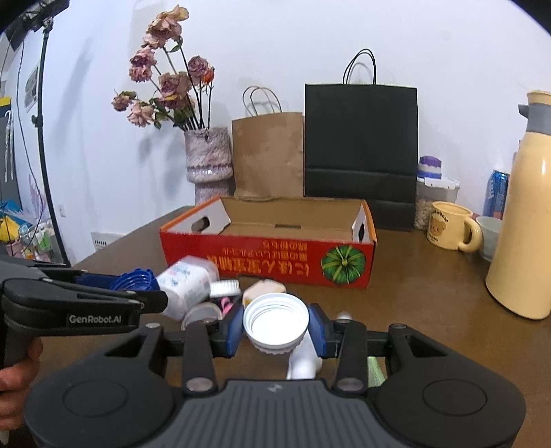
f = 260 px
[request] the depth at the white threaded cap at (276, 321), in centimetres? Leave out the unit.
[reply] 13.6
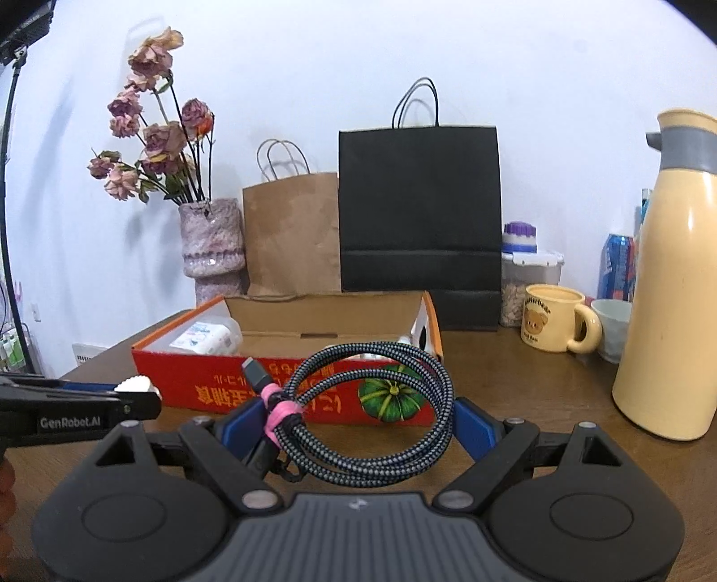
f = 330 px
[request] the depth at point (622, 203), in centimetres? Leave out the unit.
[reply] 49.5
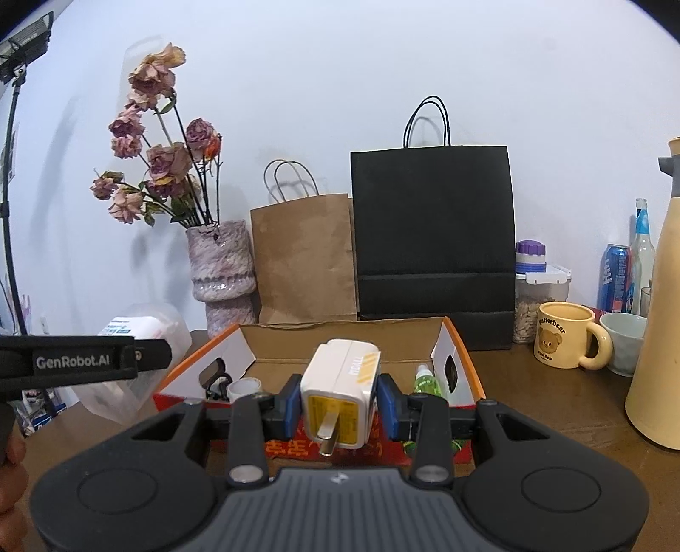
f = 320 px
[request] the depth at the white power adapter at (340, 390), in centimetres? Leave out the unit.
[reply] 12.6
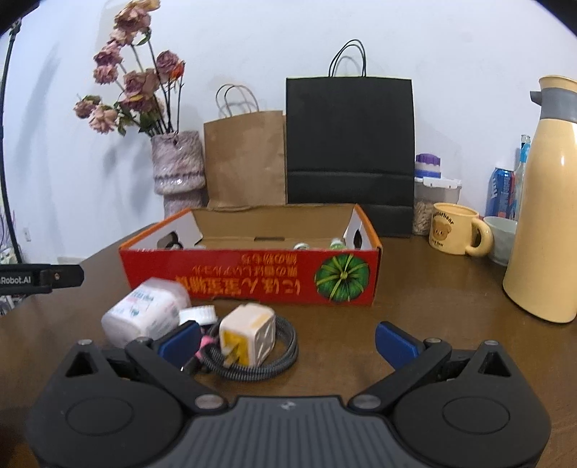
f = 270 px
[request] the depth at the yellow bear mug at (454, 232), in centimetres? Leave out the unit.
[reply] 42.2
